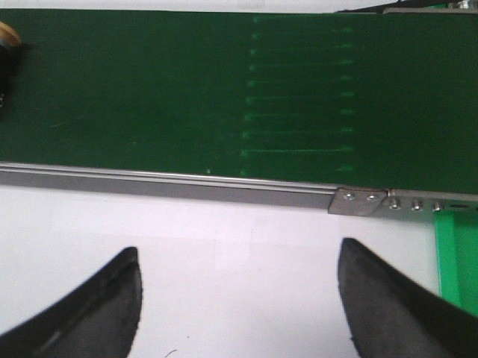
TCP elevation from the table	201 mm
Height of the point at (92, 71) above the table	68 mm
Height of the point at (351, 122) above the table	70 mm
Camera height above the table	322 mm
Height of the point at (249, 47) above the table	69 mm
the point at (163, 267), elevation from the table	0 mm
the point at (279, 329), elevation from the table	0 mm
